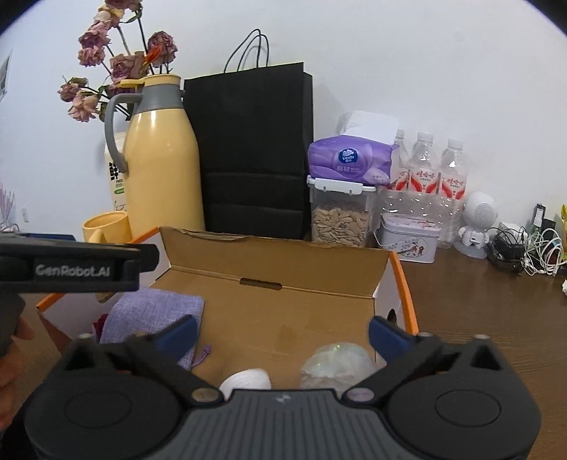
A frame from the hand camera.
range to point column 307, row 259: 32.3 centimetres
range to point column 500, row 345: 22.7 centimetres
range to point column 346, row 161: 38.2 centimetres
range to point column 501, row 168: 41.3 centimetres
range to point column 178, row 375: 6.3 centimetres
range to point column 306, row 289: 34.2 centimetres
